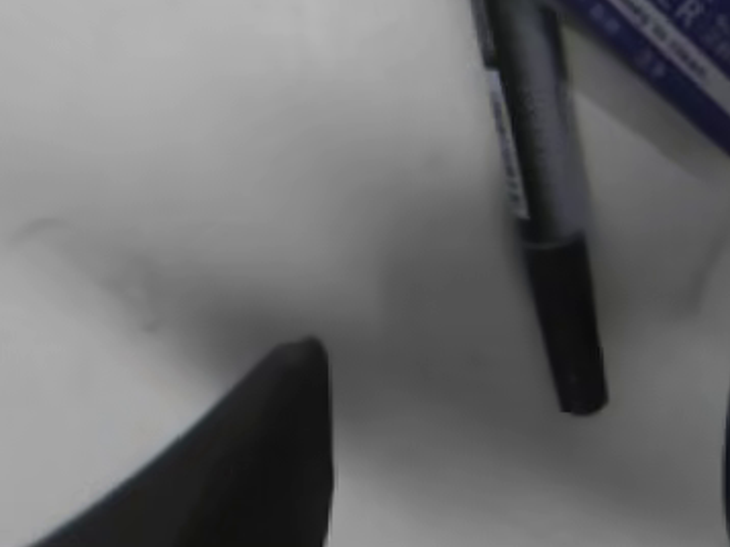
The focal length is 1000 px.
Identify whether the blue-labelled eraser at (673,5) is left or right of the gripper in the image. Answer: Right.
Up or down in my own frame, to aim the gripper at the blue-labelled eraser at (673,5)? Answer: Up.
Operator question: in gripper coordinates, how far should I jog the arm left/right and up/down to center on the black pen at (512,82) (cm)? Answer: 0.2 centimetres left and 3.7 centimetres up.
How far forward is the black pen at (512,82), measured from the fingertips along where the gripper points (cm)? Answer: Roughly 2.6 centimetres.
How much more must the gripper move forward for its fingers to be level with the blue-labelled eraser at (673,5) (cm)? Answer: Roughly 2.1 centimetres.
